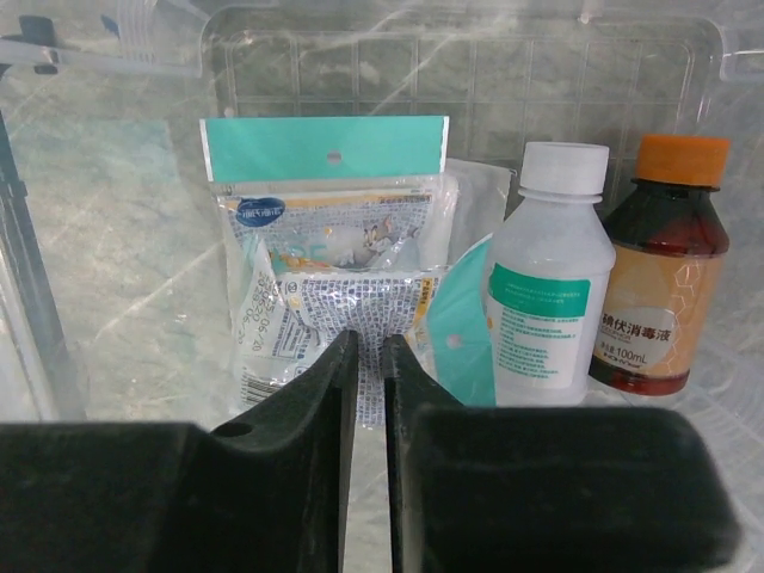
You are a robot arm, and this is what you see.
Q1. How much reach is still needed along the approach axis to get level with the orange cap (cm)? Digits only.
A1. 5.6

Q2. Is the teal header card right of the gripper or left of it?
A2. right

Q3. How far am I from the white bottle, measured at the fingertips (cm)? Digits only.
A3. 6.2

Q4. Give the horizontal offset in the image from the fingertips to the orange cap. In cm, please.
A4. 10.6 to the right

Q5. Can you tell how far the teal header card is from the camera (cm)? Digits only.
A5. 15.5

